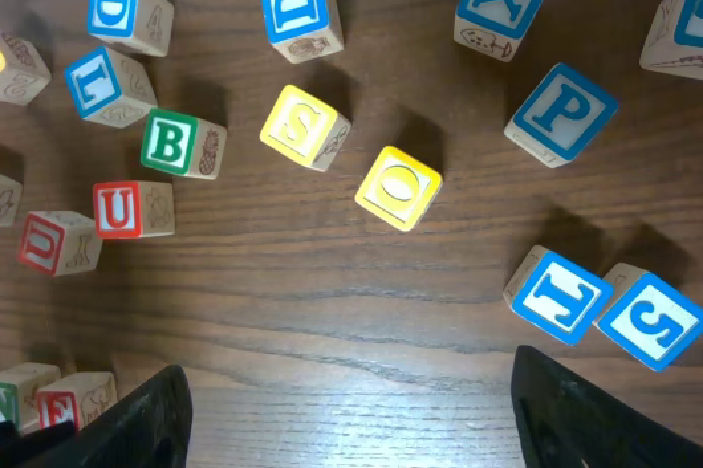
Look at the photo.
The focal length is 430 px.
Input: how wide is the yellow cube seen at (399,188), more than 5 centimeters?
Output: No.
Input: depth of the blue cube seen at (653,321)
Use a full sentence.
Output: The blue cube seen at (653,321) is at a depth of 16.9 centimeters.
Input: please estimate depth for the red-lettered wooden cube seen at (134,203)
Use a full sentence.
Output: The red-lettered wooden cube seen at (134,203) has a depth from the camera of 22.7 centimeters.
